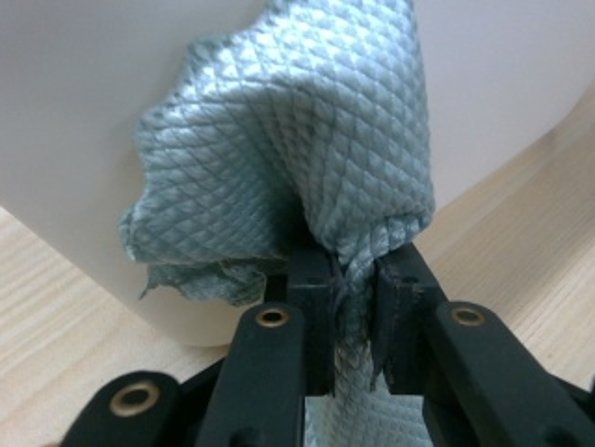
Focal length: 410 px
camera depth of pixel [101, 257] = 88 mm
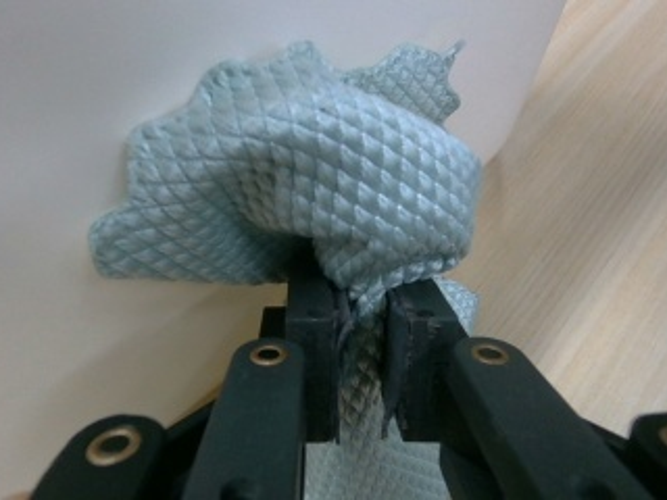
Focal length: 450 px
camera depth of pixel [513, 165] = 191 mm
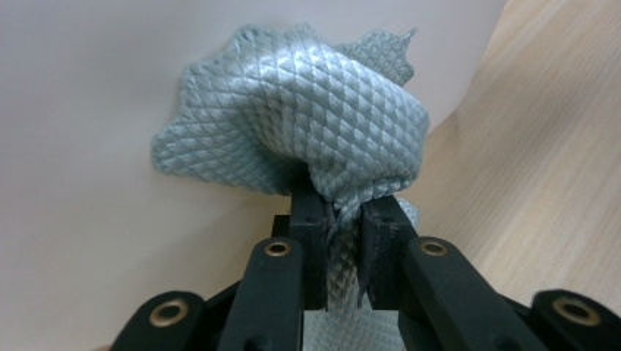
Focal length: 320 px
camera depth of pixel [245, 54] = 75 mm
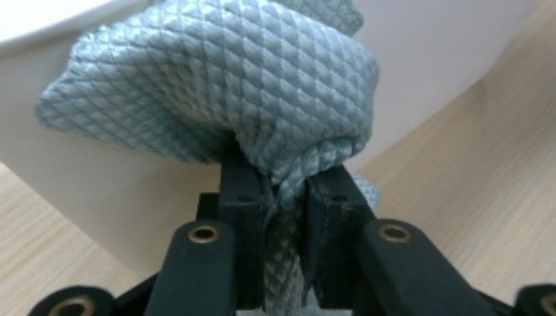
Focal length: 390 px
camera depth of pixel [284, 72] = 78 mm
